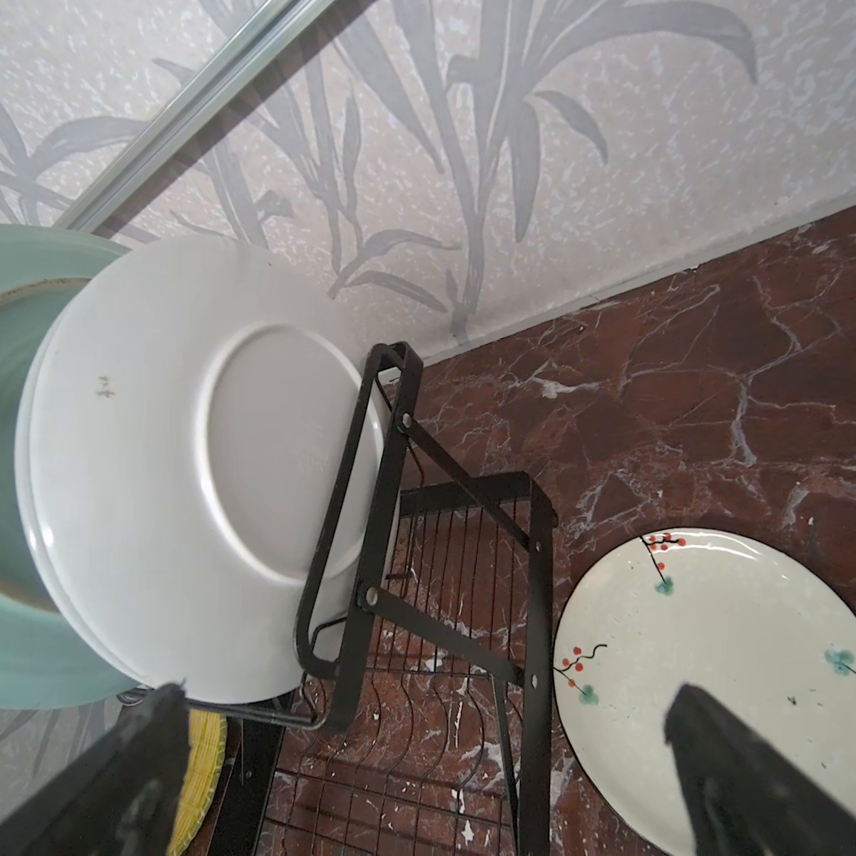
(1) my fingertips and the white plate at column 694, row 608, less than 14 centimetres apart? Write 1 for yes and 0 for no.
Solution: 0
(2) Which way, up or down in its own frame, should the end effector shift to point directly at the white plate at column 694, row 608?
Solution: Down.
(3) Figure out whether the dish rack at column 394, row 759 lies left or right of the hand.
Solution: Left.
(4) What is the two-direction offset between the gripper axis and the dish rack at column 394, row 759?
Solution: 2.9 centimetres left, then 36.0 centimetres down.
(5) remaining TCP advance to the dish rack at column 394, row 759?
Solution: Approximately 20.6 centimetres.
